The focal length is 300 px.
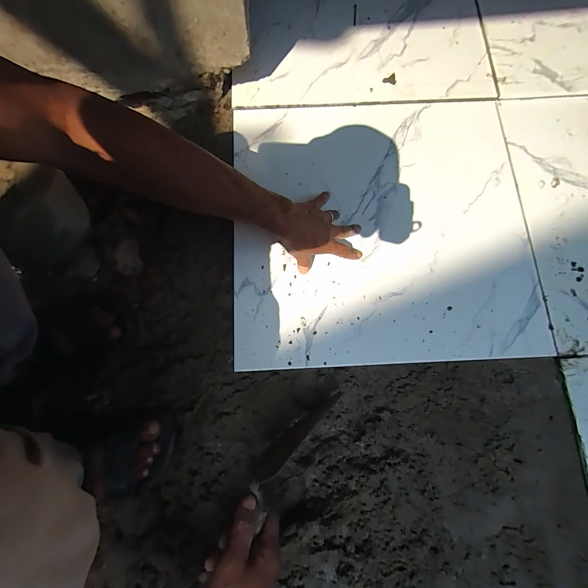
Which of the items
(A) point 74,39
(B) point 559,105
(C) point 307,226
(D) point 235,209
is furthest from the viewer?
(B) point 559,105

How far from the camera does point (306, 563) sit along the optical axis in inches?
15.38

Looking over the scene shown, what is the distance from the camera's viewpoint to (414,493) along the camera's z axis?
0.42m

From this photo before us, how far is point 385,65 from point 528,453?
69.7cm

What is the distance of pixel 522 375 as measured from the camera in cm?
45.4

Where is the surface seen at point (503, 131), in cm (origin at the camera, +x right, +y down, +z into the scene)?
(38.3, -29.8, 54.2)

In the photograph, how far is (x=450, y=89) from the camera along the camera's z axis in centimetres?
55.2

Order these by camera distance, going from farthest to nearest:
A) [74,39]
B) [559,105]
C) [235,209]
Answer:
[559,105], [74,39], [235,209]

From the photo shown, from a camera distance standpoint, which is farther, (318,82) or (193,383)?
(318,82)

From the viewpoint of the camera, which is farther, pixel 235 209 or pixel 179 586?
pixel 179 586

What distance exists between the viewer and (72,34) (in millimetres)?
425

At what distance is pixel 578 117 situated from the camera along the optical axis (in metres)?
0.55

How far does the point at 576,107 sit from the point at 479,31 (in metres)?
0.24

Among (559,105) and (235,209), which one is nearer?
(235,209)

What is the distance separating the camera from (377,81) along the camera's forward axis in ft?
1.82

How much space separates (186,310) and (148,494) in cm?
27.7

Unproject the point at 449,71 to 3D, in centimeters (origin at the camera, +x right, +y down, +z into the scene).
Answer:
(29.3, -41.9, 55.7)

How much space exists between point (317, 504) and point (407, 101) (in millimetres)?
688

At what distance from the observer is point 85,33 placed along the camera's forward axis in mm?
425

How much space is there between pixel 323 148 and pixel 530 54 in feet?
1.49

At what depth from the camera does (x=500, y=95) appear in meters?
0.56

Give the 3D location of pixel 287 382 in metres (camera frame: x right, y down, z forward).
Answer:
(-0.011, 0.136, 0.458)

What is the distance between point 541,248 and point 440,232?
168mm
